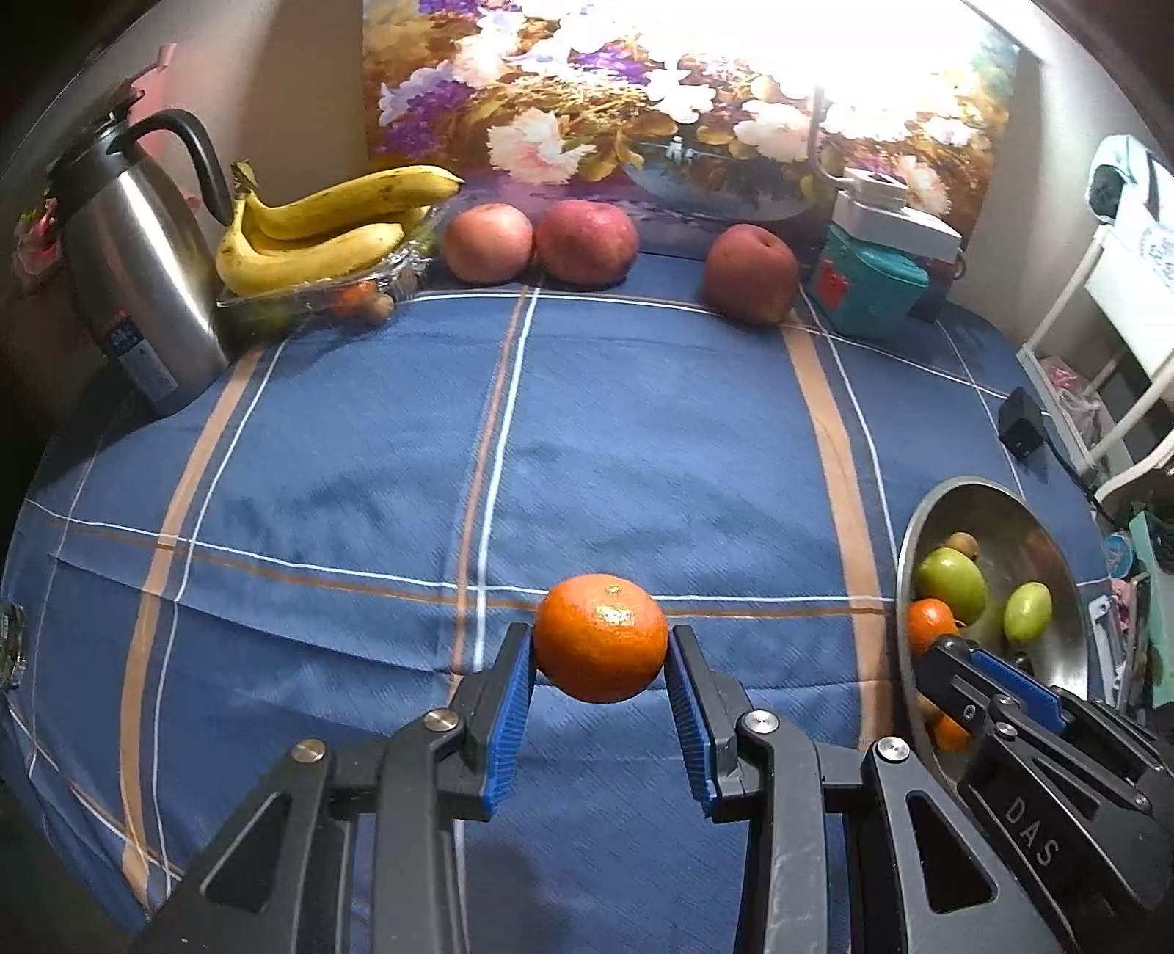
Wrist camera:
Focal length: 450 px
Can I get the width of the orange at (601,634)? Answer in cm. ~3 cm.
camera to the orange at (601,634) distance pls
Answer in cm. ~10 cm.
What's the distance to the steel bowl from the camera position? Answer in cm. ~23 cm.
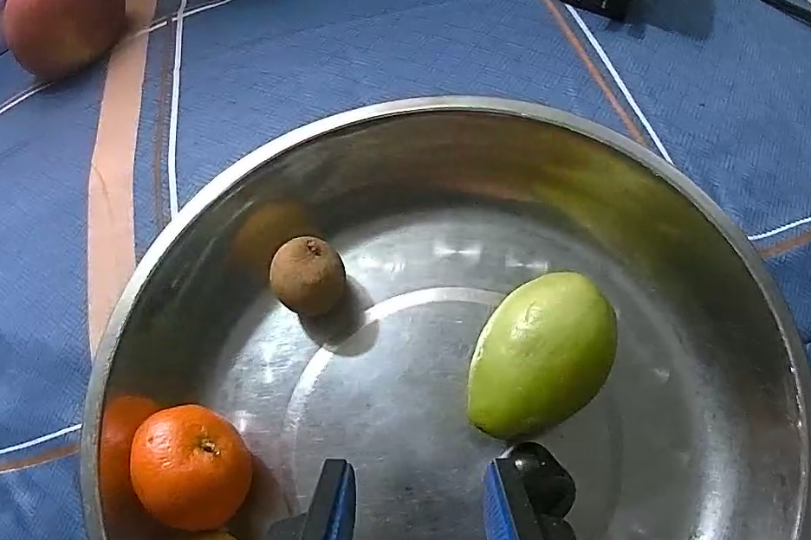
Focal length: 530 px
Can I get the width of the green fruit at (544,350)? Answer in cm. ~4 cm.
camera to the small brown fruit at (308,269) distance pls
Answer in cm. ~17 cm.
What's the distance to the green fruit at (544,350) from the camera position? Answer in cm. ~14 cm.
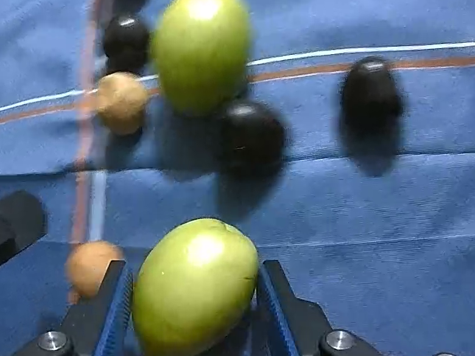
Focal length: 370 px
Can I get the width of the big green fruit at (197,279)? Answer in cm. ~3 cm.
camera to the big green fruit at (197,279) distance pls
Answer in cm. ~11 cm.
